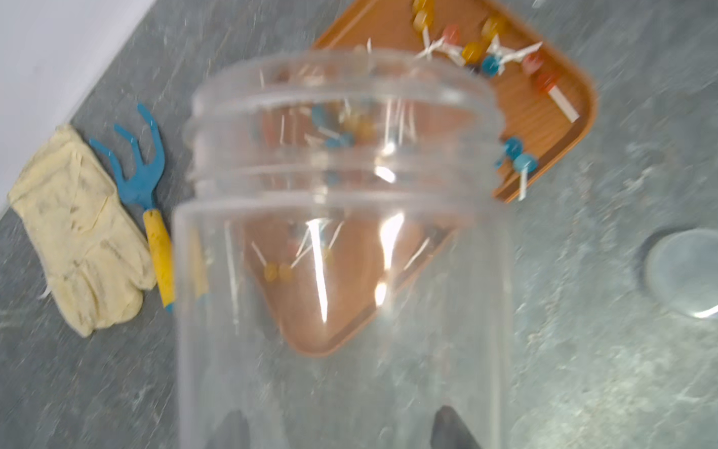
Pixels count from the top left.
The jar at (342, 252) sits 9 cm from the camera.
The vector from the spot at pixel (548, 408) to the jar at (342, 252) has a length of 24 cm.
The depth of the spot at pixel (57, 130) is 39 cm.
